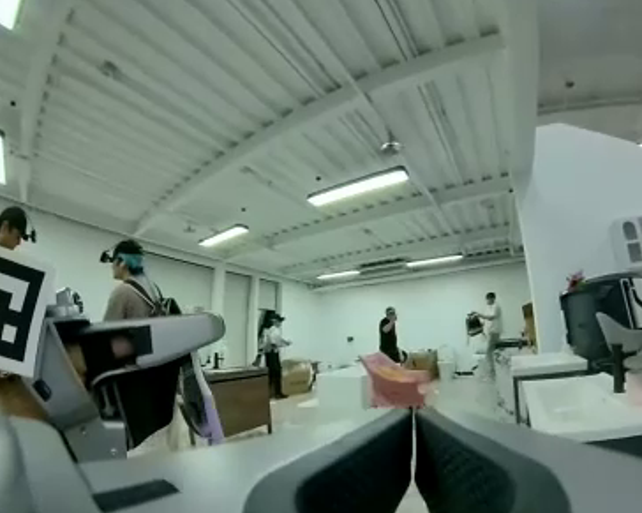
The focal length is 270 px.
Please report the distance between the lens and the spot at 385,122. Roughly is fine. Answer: The camera is separated from the spot at 385,122 by 2.1 meters.
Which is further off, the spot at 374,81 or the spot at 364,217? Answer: Looking at the spot at 374,81 and the spot at 364,217, the one further back is the spot at 364,217.
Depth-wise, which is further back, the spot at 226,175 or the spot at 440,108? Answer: Of the two, the spot at 226,175 and the spot at 440,108, the farther is the spot at 226,175.
